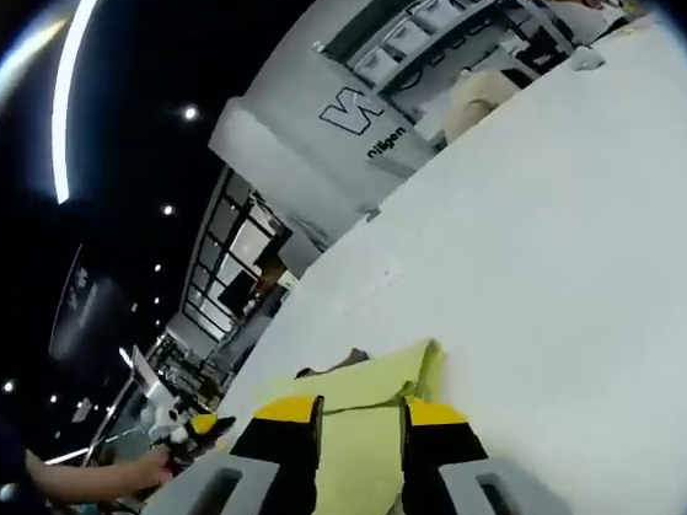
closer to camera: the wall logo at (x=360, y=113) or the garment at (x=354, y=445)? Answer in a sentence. It looks like the garment is nearer.
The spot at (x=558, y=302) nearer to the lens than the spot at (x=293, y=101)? yes
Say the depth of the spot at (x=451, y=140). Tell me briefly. Around 108.8 centimetres.
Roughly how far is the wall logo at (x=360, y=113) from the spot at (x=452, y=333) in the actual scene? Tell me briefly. 264.0 centimetres
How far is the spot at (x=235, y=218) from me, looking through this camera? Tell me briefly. Close to 414.7 centimetres.
